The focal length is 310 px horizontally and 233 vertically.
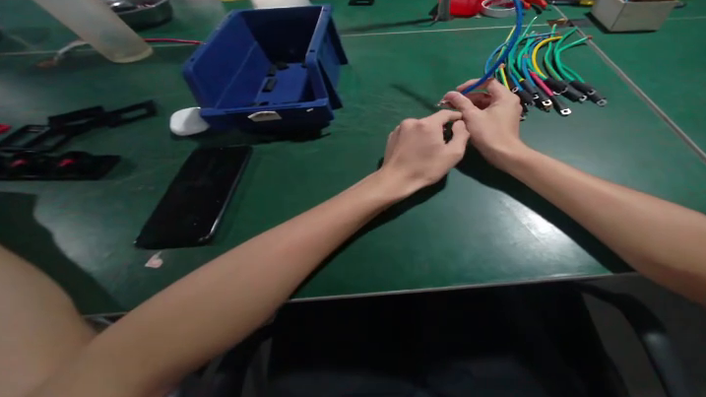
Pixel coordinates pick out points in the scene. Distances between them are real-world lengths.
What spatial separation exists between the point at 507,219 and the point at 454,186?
0.071 m

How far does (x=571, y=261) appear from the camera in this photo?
25.8 centimetres

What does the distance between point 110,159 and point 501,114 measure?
1.686 feet

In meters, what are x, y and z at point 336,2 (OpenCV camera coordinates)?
(-0.054, -0.648, 0.695)

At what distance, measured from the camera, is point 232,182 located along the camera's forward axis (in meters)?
0.411

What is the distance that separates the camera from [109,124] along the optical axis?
0.547 meters

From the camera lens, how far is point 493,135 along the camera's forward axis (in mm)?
286

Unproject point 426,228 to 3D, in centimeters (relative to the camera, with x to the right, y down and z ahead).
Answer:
(7.4, 4.0, 31.3)

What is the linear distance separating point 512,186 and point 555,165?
2.49 inches

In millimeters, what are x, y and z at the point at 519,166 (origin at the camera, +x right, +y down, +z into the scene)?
(163, -38, 274)

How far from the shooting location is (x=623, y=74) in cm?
36.2

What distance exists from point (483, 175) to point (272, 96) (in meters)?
0.377

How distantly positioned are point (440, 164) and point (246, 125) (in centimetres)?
30.6

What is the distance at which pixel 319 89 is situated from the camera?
36.9cm

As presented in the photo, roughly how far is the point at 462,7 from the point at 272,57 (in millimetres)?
417

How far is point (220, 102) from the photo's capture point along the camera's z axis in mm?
430

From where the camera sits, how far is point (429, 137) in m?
0.284

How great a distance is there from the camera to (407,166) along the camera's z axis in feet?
0.970
